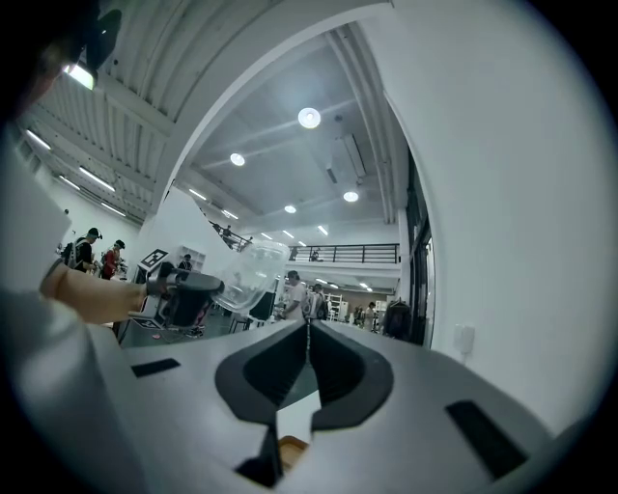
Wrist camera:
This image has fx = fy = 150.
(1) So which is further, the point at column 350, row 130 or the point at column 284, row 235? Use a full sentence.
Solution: From the camera's viewpoint, the farther of the point at column 350, row 130 and the point at column 284, row 235 is the point at column 284, row 235.
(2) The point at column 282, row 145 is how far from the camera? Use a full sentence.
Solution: The z-distance from the camera to the point at column 282, row 145 is 4.24 m.
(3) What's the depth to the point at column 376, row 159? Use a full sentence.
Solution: The point at column 376, row 159 lies at roughly 3.29 m from the camera.
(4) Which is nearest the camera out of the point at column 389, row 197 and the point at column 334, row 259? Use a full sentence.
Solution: Of the point at column 334, row 259 and the point at column 389, row 197, the one nearer the lens is the point at column 389, row 197.
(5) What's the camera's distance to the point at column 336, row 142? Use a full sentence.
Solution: The picture puts the point at column 336, row 142 at a depth of 3.59 m.
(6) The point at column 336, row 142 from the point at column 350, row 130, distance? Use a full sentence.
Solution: The actual distance between the point at column 336, row 142 and the point at column 350, row 130 is close to 0.52 m.
